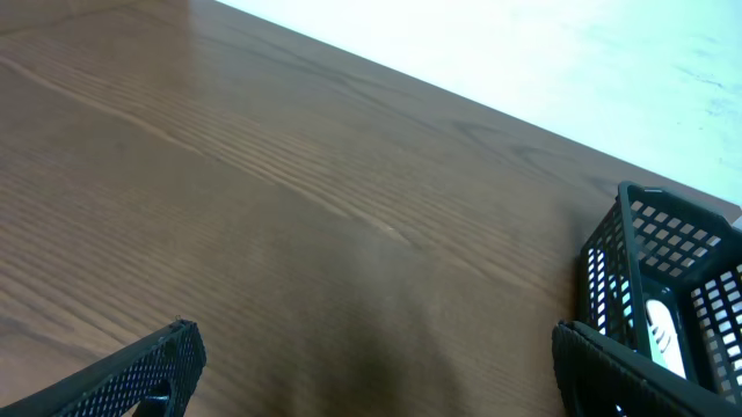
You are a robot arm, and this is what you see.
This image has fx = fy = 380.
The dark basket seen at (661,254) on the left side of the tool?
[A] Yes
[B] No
B
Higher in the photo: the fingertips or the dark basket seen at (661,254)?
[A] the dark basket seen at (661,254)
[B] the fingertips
A
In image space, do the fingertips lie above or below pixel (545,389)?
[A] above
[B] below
A
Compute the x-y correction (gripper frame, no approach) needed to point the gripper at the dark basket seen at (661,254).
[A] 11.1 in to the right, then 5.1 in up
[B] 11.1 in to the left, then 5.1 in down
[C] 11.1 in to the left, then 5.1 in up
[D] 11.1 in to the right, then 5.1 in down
D
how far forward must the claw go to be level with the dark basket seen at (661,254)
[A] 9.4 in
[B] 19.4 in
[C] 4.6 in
A
